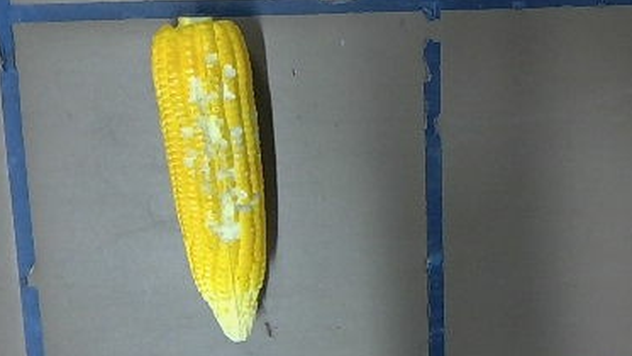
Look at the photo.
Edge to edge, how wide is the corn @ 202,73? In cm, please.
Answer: 4.7 cm
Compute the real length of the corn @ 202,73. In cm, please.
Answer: 18.4 cm
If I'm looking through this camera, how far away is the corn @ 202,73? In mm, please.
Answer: 402 mm
